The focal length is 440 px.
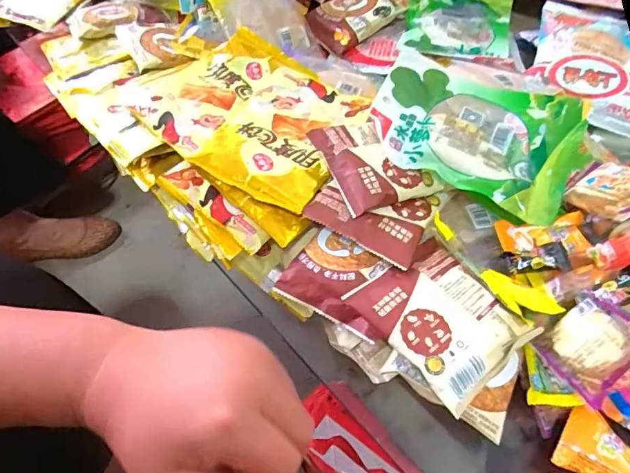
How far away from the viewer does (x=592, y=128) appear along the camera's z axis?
1.395 feet

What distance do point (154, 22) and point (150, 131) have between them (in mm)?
223

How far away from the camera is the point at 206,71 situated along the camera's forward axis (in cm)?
43.4

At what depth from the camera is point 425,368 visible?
0.911 ft

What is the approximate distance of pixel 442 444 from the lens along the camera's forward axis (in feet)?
2.430

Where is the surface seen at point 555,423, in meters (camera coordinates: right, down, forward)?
(0.163, 0.127, 0.296)

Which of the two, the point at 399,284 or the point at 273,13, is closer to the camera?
the point at 399,284

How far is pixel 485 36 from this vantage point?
0.500 m

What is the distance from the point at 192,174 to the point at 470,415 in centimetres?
27.7

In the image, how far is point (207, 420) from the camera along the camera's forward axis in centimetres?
22.2

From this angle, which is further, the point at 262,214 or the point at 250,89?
the point at 250,89

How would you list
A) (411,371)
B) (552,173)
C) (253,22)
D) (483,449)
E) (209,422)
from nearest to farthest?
1. (209,422)
2. (411,371)
3. (552,173)
4. (253,22)
5. (483,449)

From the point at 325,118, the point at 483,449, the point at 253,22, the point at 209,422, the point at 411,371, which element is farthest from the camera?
the point at 483,449

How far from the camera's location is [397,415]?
0.769m

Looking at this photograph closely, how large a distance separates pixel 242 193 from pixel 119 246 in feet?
2.436

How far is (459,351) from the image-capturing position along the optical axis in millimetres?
282

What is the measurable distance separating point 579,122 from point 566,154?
0.028m

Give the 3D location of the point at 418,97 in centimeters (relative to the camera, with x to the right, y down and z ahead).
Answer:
(8.9, -11.9, 38.2)

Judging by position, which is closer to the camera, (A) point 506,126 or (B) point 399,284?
(B) point 399,284

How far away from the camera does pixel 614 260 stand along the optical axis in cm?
30.0

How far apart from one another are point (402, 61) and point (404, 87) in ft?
0.090

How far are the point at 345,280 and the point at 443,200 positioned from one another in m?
0.109

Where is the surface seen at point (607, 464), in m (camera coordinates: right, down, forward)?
(0.180, 0.140, 0.269)
